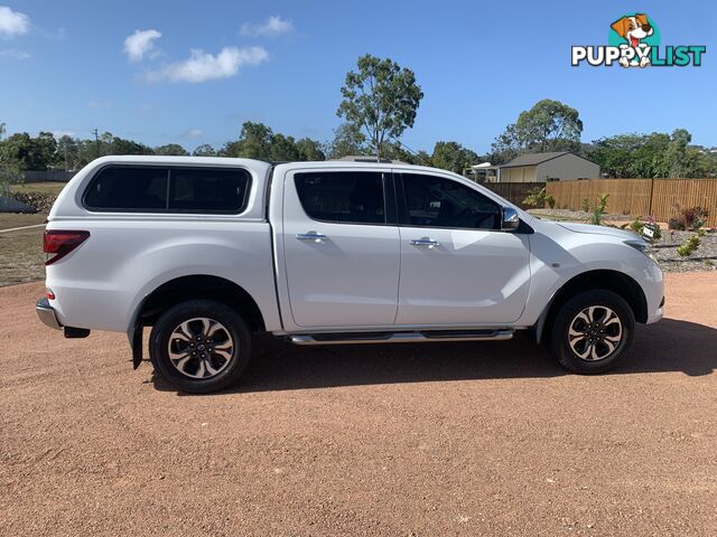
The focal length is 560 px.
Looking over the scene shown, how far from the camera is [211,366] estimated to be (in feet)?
14.9

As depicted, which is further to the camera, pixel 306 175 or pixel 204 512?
pixel 306 175

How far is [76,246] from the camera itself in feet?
14.0

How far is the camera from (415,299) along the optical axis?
4742mm

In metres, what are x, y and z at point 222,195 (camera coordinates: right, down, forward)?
(-1.12, -0.61, 4.62)

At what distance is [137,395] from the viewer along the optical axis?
4543mm

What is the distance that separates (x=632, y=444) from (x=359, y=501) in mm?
1929

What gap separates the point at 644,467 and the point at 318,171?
10.6 feet

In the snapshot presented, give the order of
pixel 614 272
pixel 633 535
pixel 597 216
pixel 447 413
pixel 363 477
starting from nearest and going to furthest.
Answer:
pixel 633 535, pixel 363 477, pixel 447 413, pixel 614 272, pixel 597 216

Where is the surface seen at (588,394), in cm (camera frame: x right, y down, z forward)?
(188, 103, 458)

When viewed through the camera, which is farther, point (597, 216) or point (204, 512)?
point (597, 216)

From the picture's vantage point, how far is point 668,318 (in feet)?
23.1

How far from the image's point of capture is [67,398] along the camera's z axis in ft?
14.6

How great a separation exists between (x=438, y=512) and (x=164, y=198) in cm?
313

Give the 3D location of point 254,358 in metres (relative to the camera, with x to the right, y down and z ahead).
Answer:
(-1.01, 0.88, 5.47)

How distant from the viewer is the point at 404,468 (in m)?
3.44

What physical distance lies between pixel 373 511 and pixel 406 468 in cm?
49

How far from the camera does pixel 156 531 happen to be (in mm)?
2822

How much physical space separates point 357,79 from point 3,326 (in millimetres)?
49697

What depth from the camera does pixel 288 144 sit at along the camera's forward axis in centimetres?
5803

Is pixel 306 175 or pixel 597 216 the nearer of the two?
pixel 306 175

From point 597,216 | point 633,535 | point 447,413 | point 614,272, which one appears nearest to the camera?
point 633,535

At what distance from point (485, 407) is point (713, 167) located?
6599 cm
